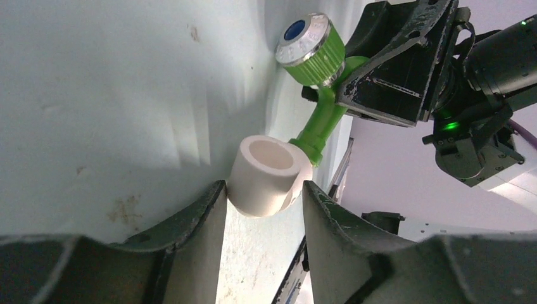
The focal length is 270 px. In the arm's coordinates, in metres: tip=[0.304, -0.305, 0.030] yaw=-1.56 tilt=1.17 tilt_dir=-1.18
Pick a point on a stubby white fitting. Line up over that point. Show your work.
Stubby white fitting: pixel (271, 170)
Going straight down, the gripper lands at: (266, 184)
Gap right in the picture ≈ -0.006 m
Gap up in the picture ≈ 0.014 m
Picture right, in the arm's axes = (cos(yaw), sin(yaw)) = (cos(-1.56), sin(-1.56)) = (0.011, -1.000)
Picture up, in the arm's axes = (-sin(yaw), cos(yaw)) = (1.000, 0.011)
Move = gap right × picture right + gap up × picture up = -0.006 × (0.011, -1.000) + 0.014 × (1.000, 0.011) = (0.014, 0.006) m
New position = tip + move = (0.304, -0.305) + (0.014, 0.006) = (0.318, -0.299) m
Length of the move = √(0.014² + 0.006²) = 0.015 m
Already lined up (within 0.02 m)? 0.015 < 0.02, so yes
